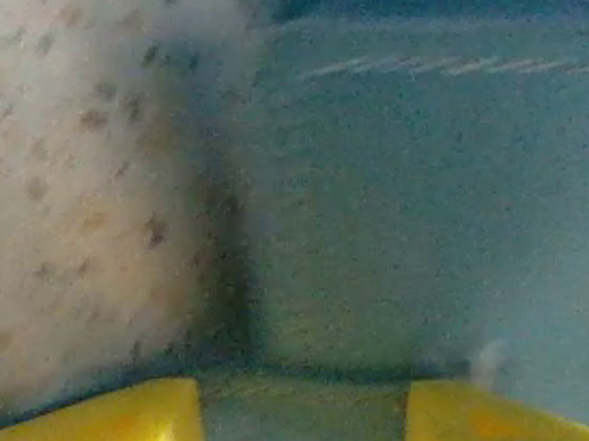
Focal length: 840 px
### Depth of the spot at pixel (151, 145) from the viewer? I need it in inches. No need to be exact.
4

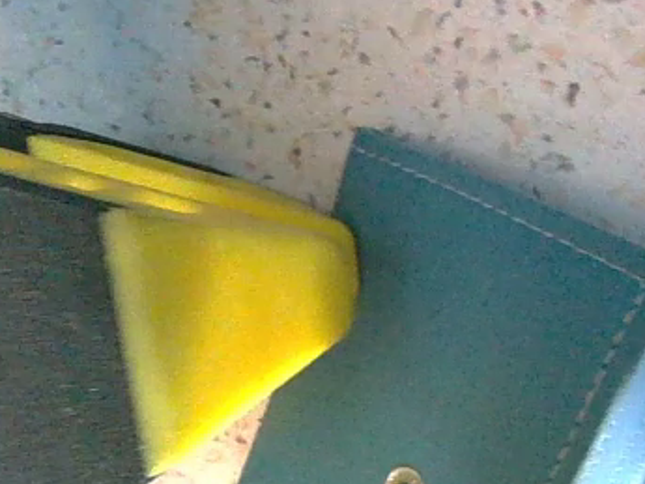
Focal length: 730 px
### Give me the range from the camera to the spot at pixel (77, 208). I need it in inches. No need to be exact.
4

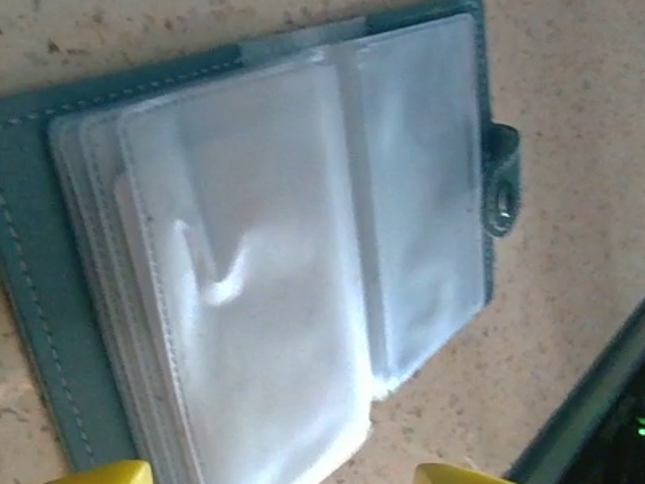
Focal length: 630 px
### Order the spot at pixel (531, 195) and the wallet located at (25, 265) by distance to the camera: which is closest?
wallet located at (25, 265)

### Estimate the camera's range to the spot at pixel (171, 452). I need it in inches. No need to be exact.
5

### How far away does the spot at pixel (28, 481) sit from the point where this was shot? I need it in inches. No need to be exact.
4

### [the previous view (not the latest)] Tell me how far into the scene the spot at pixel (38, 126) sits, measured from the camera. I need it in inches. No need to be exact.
6

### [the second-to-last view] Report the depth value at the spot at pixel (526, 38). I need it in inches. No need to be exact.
5

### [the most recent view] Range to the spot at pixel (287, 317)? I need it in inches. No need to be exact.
5

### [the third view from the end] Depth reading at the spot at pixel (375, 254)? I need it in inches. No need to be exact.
3

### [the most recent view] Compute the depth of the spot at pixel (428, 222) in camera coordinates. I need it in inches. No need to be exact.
7

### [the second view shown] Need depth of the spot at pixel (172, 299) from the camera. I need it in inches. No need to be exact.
4

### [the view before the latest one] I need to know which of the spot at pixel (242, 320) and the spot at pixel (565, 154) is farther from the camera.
spot at pixel (565, 154)

